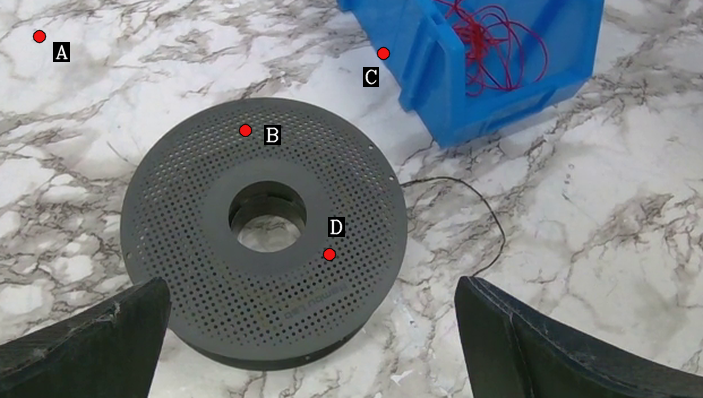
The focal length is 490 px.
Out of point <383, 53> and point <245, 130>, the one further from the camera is point <383, 53>.
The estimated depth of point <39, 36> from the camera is 46.5 centimetres.
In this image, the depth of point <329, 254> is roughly 33.6 centimetres.
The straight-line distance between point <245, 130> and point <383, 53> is 18.6 centimetres.
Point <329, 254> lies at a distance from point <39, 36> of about 36.6 centimetres.
